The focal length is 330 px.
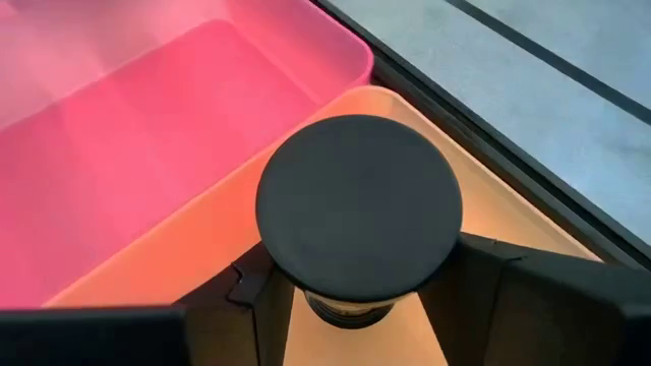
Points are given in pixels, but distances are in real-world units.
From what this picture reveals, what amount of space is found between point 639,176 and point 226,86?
145.4cm

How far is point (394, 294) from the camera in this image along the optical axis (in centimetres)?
6.8

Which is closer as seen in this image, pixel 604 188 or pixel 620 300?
pixel 620 300

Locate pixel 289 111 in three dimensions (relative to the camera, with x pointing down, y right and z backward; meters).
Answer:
(-0.050, -0.024, -0.231)

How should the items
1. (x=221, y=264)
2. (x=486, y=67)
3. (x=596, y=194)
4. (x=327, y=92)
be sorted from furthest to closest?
(x=486, y=67)
(x=596, y=194)
(x=327, y=92)
(x=221, y=264)

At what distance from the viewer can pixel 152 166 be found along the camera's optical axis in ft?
0.711

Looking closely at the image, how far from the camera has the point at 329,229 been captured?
0.073 metres

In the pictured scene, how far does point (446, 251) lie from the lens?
71 mm

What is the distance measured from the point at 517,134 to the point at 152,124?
51.19 inches

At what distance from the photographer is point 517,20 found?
1471mm

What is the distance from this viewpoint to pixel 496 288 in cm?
6.0

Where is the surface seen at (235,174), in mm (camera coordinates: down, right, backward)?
(-3, -36, -135)

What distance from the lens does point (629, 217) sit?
41.96 inches

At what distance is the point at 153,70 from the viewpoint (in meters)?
0.254

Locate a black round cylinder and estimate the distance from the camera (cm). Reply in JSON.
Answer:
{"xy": [358, 203], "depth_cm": 7.5}

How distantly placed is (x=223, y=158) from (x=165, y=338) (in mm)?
192

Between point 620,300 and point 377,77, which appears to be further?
point 377,77

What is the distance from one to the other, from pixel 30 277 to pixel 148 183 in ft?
0.263
